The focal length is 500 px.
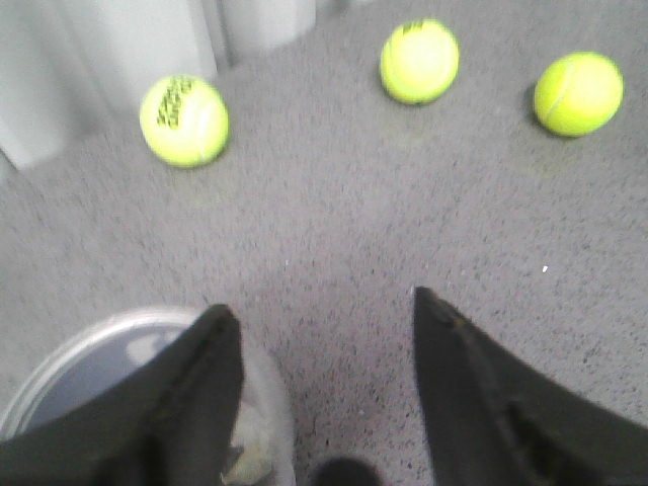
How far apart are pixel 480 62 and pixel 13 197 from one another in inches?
17.46

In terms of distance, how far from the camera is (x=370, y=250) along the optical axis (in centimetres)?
39.0

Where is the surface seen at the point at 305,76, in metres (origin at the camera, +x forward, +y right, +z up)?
(0.488, -0.019, 0.141)

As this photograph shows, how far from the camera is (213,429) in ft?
0.321

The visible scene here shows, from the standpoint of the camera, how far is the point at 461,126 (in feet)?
1.492

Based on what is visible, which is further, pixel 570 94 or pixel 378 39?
pixel 378 39

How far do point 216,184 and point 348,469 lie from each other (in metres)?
0.243

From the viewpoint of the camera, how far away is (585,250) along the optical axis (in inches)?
15.31

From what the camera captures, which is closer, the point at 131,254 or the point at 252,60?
the point at 131,254

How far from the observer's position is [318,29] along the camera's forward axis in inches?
20.51

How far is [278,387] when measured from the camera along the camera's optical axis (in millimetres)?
338

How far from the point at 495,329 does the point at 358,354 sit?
0.328 ft

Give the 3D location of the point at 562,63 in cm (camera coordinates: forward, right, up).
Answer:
(41.3, 19.6, 13.0)

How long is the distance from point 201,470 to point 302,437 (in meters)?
0.248

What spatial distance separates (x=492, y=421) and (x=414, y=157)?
37.1 cm

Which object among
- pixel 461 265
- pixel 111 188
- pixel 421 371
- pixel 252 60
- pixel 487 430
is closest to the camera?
pixel 487 430

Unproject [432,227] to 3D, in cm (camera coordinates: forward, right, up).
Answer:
(40.1, 8.7, -0.5)

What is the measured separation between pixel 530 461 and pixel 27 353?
0.374m

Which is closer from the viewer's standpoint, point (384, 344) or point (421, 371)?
point (421, 371)

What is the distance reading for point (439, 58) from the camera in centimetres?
42.0

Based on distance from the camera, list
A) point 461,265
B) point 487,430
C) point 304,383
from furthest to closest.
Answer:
1. point 461,265
2. point 304,383
3. point 487,430

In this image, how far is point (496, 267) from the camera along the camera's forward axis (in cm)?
38.2

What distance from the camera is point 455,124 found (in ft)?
1.495
